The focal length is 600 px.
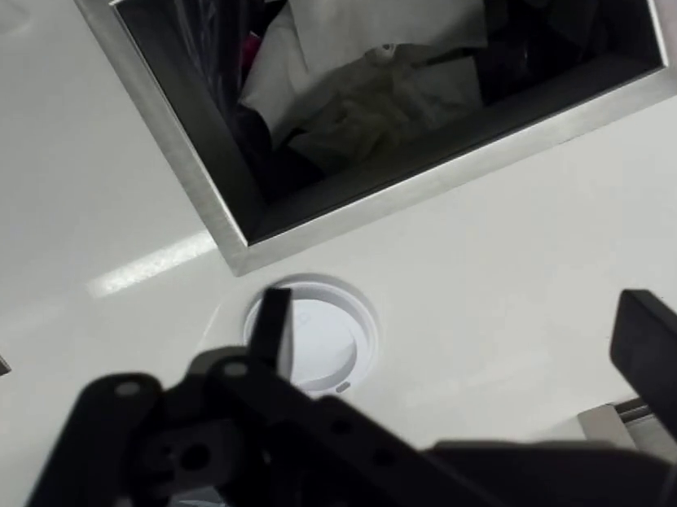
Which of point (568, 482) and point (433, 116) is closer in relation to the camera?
point (568, 482)

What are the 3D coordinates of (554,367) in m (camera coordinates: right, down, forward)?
(0.142, 0.075, 0.395)

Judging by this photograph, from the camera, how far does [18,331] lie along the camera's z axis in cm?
40.8

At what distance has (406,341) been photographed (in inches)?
15.48

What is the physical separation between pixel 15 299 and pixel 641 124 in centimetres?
40.0

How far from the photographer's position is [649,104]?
32.0cm

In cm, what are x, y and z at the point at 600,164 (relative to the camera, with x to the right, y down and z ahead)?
(14.9, -5.0, 33.8)

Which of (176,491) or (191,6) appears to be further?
(191,6)

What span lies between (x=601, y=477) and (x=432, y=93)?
17.90 inches

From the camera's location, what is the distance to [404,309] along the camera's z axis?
0.384 meters

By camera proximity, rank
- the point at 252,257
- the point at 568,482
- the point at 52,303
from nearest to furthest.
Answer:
the point at 568,482 < the point at 252,257 < the point at 52,303

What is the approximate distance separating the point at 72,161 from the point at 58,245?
5.8 centimetres

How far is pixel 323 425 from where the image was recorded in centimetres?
9.2

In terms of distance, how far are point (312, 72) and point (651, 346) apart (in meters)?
0.428

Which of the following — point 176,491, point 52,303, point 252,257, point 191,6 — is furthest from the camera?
point 191,6

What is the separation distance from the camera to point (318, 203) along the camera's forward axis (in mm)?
375

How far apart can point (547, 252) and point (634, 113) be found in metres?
0.091

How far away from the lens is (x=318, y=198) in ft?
1.265

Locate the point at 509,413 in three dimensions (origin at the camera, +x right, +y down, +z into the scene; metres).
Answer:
(0.118, 0.110, 0.412)

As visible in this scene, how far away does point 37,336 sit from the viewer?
1.338ft

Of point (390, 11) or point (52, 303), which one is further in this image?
point (390, 11)

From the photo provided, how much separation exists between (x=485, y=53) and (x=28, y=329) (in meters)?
0.413

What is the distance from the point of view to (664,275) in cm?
36.4
